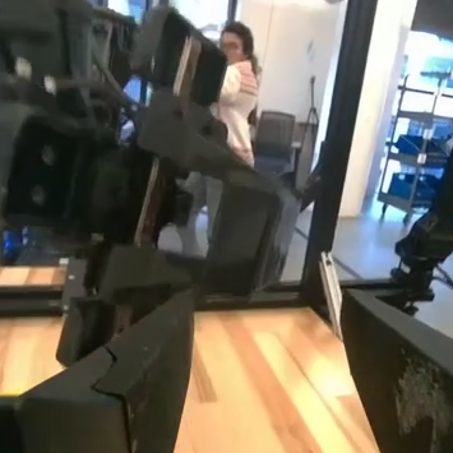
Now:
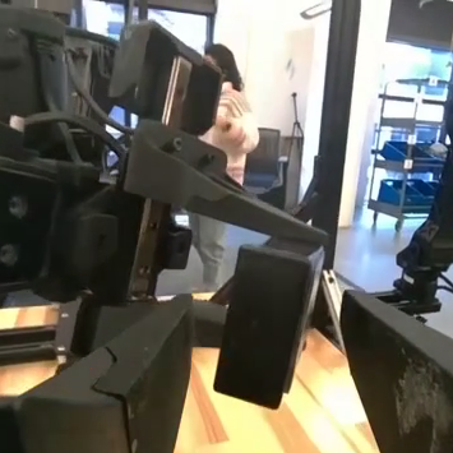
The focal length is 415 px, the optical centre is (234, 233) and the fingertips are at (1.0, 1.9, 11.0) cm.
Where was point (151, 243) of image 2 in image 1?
[156, 199]
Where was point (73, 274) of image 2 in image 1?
[90, 219]
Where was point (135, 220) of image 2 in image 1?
[144, 177]
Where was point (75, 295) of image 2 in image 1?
[90, 237]
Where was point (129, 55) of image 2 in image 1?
[148, 34]
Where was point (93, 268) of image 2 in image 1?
[107, 215]
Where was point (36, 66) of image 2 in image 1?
[65, 39]
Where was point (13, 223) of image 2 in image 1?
[43, 170]
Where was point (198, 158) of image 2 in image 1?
[201, 126]
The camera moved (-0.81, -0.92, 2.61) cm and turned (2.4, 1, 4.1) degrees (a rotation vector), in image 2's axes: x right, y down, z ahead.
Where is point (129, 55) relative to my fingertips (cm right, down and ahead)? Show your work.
Same point in image 1: (148, 34)
Lens distortion: small
With the camera's turn undone = (148, 34) rotated by (-2.4, -1, -4.1) degrees = (129, 61)
Parallax in y = 61 - 55 = 6 px, too small to triangulate
Estimated depth: about 16.7 cm
Right of the camera = (x - centre x) * depth / focal length = (129 - 234) * 16.7 / 415 = -4.2 cm
Down from the camera = (y - centre y) * depth / focal length = (55 - 233) * 16.7 / 415 = -7.2 cm
Offset = (right, down, depth) - fingertips = (-4.2, -7.2, 16.7) - (1.0, 1.9, 11.0) = (-5.2, -9.1, 5.7) cm
Between the fingers? no
